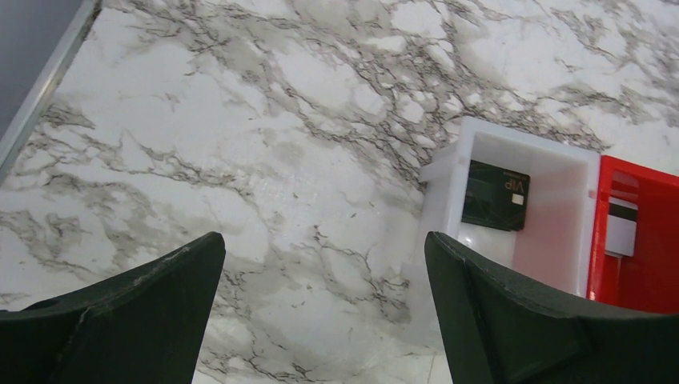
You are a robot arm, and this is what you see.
If the robot shifts sideways to the camera's right, does it go away from or toward the white plastic bin located at [543, 251]?
Toward
If the gripper's lateral error is its position minus the black card located at [496, 198]'s, with rightward positive in the camera view, is that error negative or positive?
Negative
